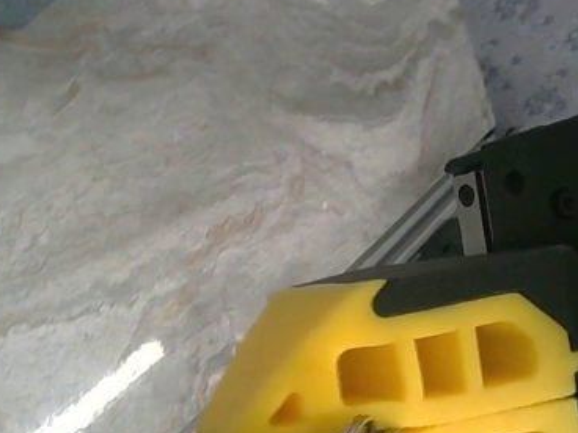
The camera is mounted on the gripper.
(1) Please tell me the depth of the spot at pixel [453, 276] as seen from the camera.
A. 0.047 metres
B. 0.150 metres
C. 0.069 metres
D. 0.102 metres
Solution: D
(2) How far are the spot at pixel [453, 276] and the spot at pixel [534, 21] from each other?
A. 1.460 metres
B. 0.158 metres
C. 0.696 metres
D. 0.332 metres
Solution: C
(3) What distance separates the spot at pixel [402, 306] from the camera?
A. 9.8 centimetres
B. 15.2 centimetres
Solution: A
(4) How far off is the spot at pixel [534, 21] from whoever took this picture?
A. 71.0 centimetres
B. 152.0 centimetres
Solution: A
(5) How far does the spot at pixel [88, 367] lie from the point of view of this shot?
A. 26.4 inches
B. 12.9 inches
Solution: B
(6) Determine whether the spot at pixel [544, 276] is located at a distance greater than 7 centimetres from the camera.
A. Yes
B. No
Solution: A
